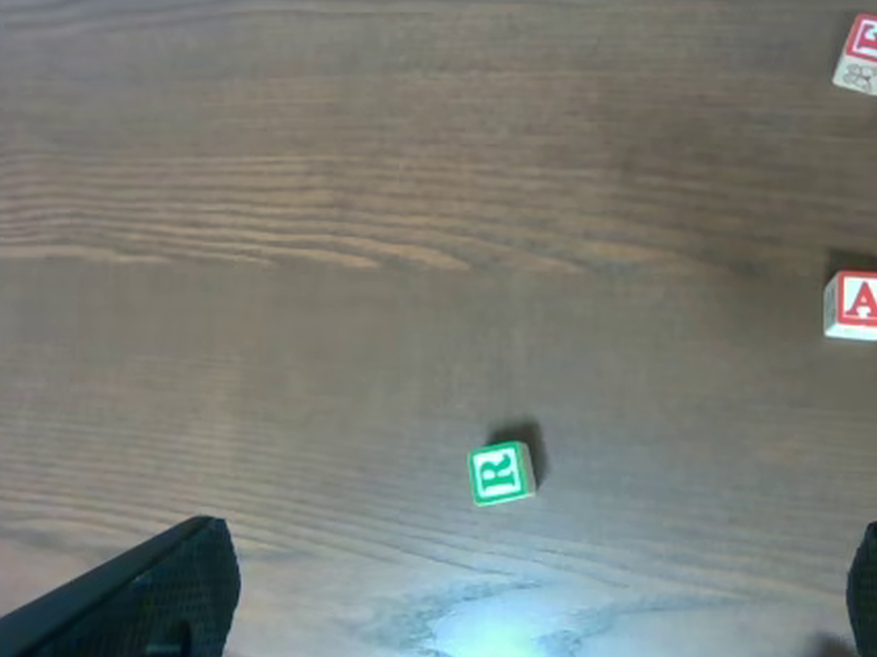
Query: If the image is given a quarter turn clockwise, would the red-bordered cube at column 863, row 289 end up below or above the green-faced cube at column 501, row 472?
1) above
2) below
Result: 2
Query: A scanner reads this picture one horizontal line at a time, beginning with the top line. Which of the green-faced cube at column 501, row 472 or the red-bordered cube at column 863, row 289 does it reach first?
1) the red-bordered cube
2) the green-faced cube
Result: 1
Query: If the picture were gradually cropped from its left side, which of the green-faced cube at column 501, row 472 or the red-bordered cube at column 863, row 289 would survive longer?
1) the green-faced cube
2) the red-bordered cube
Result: 2
